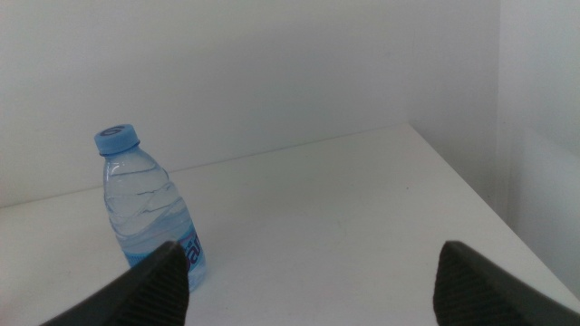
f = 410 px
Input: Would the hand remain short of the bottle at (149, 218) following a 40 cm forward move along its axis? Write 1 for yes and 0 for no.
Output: 0
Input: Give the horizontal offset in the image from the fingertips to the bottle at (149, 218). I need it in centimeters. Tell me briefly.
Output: 12.2 cm to the left, roughly.
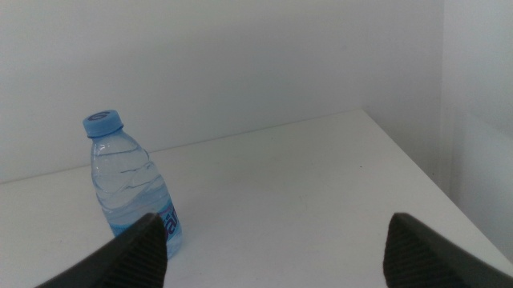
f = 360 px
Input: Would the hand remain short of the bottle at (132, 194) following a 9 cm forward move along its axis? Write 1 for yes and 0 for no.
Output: 1
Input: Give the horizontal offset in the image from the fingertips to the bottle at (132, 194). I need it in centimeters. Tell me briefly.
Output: 12.2 cm to the left, roughly.
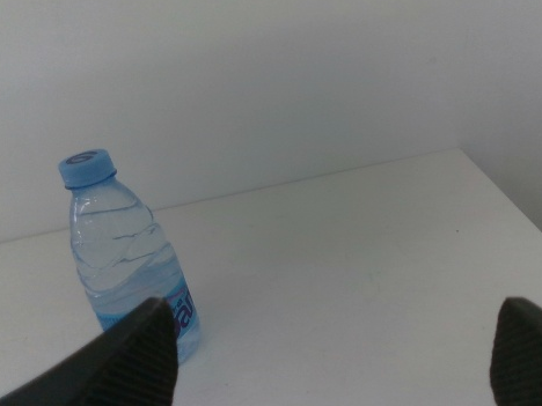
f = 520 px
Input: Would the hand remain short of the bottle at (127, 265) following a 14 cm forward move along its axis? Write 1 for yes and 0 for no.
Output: 1
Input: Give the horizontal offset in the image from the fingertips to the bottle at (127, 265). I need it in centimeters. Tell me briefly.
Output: 12.2 cm to the left, roughly.
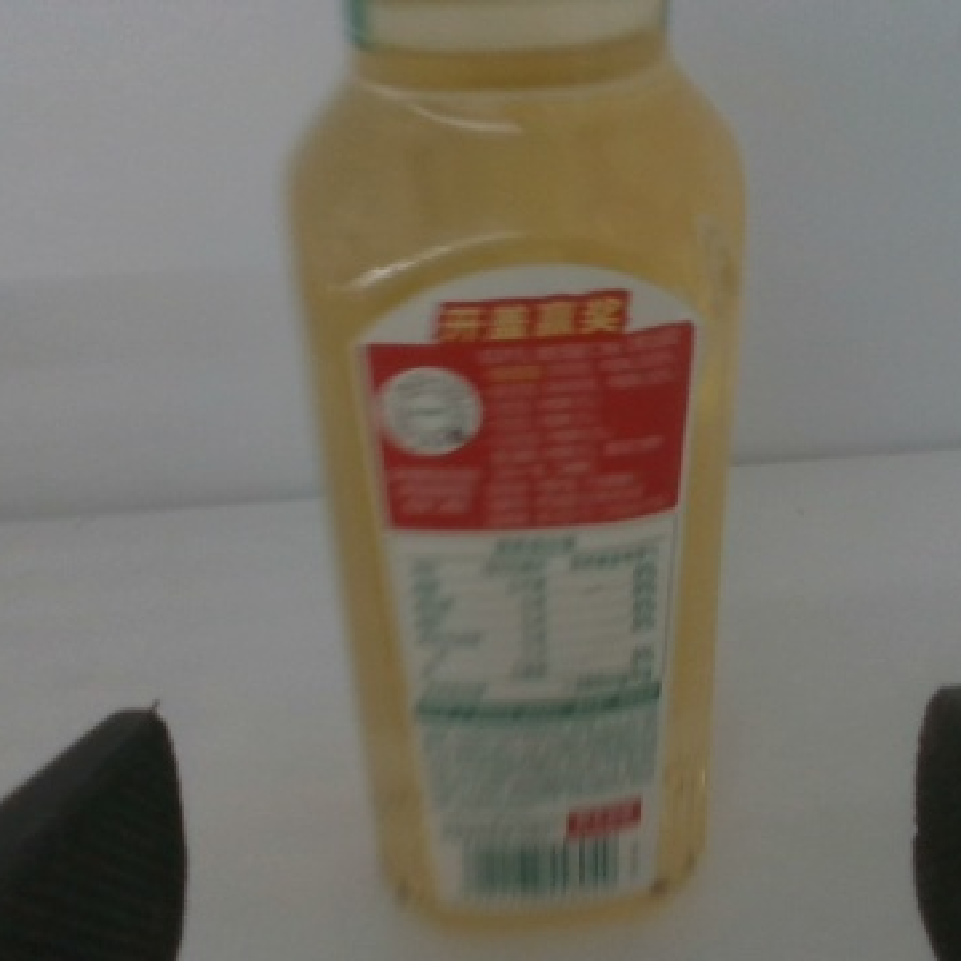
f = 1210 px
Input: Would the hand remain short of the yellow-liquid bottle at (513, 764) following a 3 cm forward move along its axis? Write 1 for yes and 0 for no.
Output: 1
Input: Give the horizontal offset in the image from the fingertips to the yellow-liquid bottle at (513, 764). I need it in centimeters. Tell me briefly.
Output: 0.3 cm to the left, roughly.
